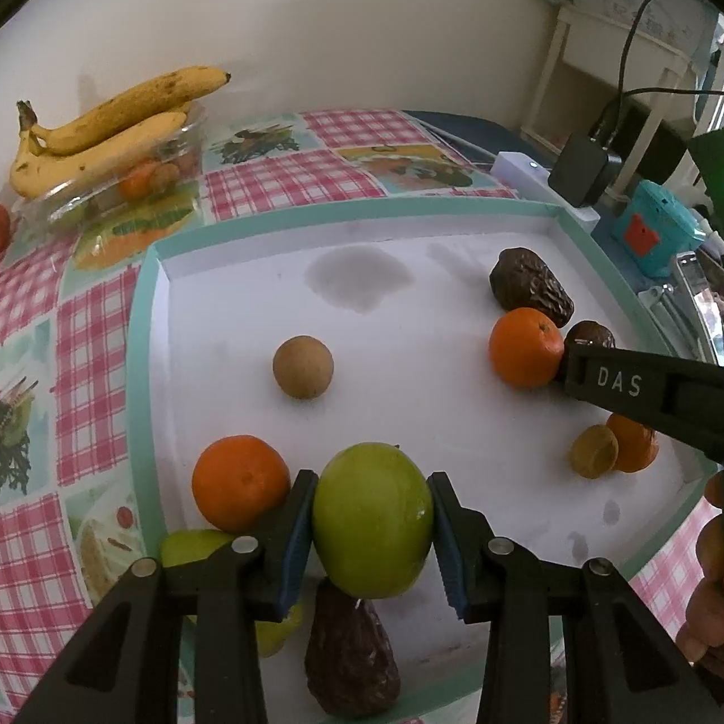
- Is the orange at column 238, row 479 lost if only the right half of the frame is kept?
A: no
B: yes
- B
- Turn the image a quarter turn counterclockwise. Which of the orange at column 238, row 479 or the small brown round fruit at column 301, row 365 would then be further left?
A: the small brown round fruit
B: the orange
- A
